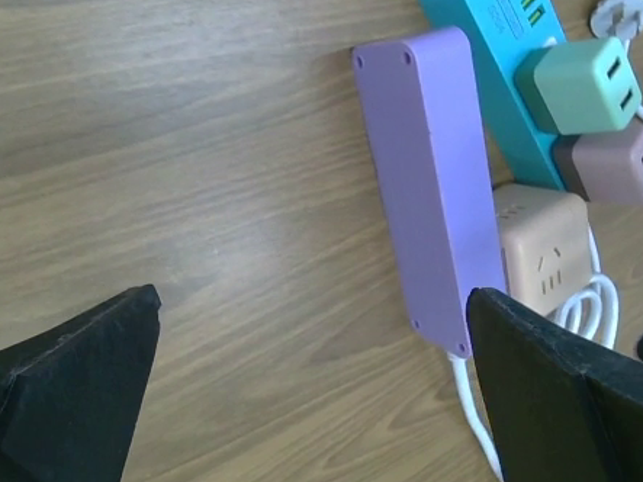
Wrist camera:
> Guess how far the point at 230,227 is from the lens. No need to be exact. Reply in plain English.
From the lens, the point at 230,227 is about 26 centimeters away.
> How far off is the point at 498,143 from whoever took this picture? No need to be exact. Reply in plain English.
The estimated depth of the point at 498,143 from the camera is 33 centimeters.
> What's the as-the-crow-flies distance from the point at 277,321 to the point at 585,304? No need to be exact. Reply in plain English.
The direct distance between the point at 277,321 and the point at 585,304 works out to 21 centimeters.
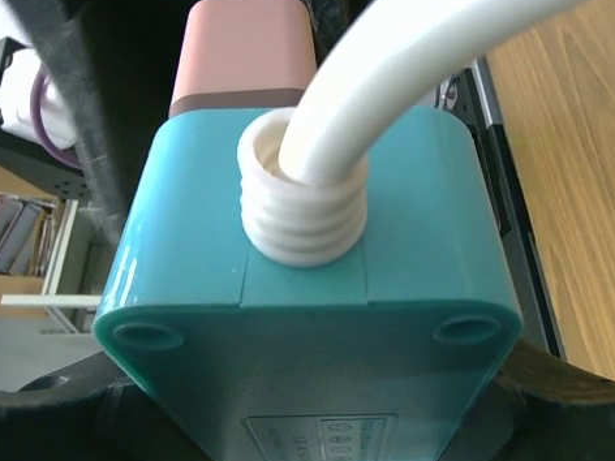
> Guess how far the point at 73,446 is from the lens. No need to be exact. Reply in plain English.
From the lens, the point at 73,446 is about 6 centimeters away.
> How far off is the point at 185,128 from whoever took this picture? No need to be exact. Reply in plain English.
The estimated depth of the point at 185,128 from the camera is 7 centimeters.
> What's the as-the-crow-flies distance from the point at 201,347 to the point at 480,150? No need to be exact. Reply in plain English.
The direct distance between the point at 201,347 and the point at 480,150 works out to 46 centimeters.
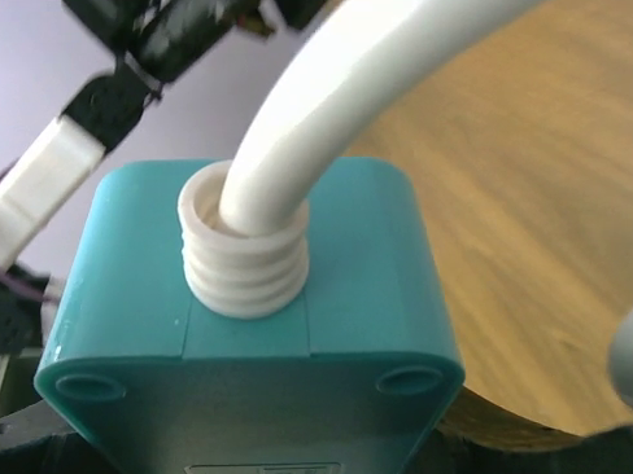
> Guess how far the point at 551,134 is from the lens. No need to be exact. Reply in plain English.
From the lens, the point at 551,134 is about 29 centimeters away.
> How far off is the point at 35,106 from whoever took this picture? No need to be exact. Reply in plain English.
The estimated depth of the point at 35,106 from the camera is 68 centimeters.
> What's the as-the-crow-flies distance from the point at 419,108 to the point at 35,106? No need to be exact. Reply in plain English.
The direct distance between the point at 419,108 and the point at 35,106 works out to 53 centimeters.
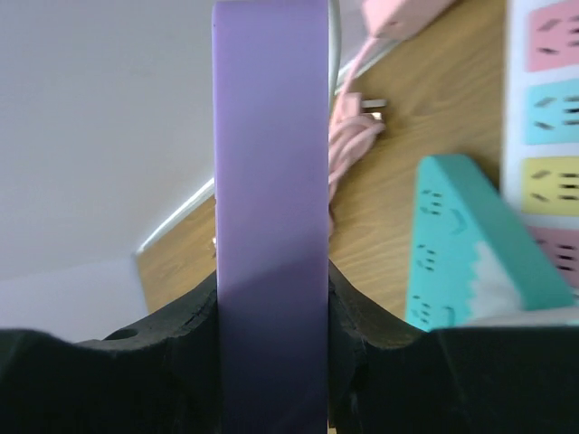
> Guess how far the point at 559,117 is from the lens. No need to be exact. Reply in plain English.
From the lens, the point at 559,117 is about 20 centimeters away.
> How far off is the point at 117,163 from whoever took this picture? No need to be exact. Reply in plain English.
The estimated depth of the point at 117,163 from the camera is 39 centimeters.
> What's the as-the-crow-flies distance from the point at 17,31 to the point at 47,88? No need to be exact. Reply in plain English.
The direct distance between the point at 17,31 and the point at 47,88 works out to 5 centimeters.
